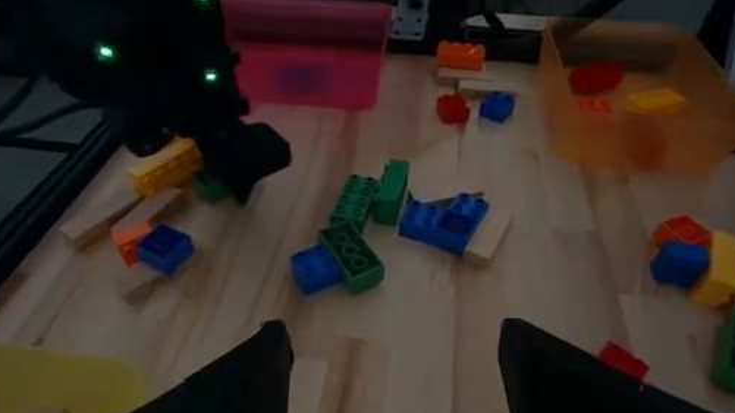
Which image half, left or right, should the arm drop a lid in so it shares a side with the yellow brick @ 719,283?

right

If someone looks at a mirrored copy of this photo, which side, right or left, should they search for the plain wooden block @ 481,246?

left

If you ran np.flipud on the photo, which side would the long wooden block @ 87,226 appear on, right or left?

left

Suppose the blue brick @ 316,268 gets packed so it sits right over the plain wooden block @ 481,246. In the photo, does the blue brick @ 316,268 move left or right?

right

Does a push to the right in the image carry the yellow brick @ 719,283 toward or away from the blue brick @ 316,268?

away from

